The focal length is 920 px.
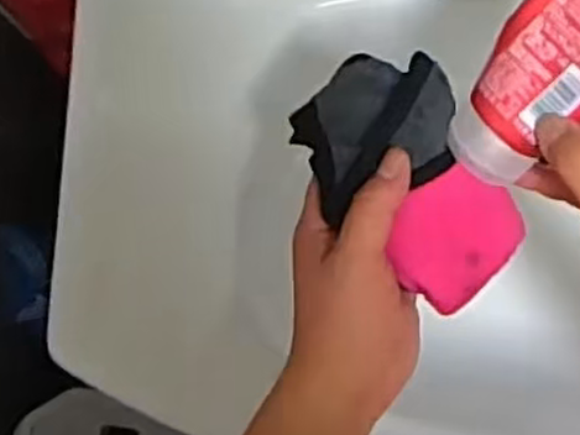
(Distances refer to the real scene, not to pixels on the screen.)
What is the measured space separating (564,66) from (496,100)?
0.037 m

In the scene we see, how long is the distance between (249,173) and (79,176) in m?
0.123

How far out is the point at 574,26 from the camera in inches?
17.32

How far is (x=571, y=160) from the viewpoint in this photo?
42.6 centimetres

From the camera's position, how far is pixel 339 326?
45.0 cm

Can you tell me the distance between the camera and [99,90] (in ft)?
2.234

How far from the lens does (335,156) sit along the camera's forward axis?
1.565 ft

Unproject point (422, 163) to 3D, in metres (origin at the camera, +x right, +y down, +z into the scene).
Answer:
(0.068, -0.028, 0.468)

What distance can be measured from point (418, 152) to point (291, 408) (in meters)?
0.142

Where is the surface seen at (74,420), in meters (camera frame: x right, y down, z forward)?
(-0.246, 0.232, 1.092)

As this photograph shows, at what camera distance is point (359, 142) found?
0.476 meters

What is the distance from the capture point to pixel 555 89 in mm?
444

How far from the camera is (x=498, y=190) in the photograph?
0.492 metres

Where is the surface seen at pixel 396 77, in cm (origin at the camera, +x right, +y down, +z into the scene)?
(5.8, -7.6, 49.6)

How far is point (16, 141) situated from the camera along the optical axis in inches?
46.32
